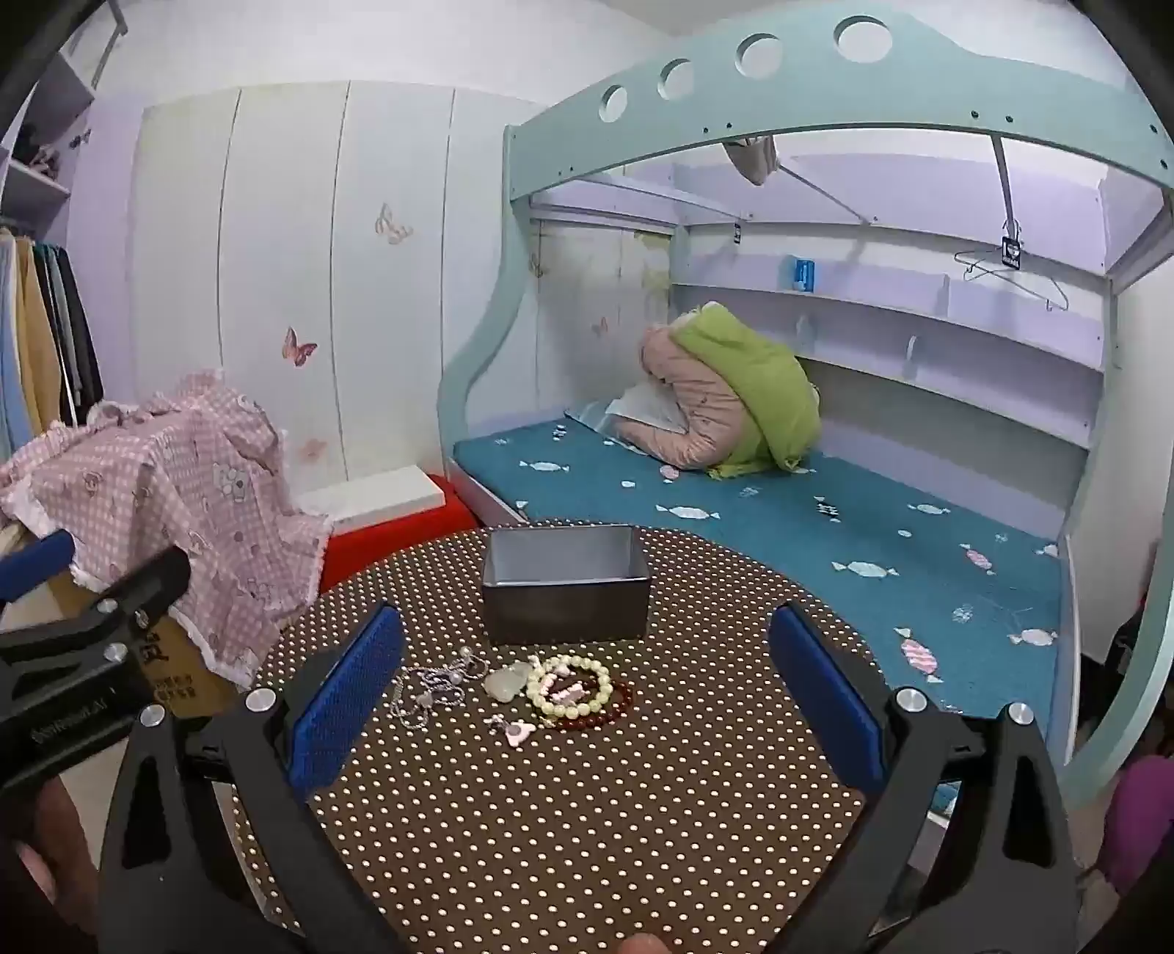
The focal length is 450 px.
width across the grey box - 0.141 m.
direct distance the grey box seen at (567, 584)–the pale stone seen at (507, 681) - 0.095 m.
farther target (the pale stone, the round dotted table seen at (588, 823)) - The pale stone.
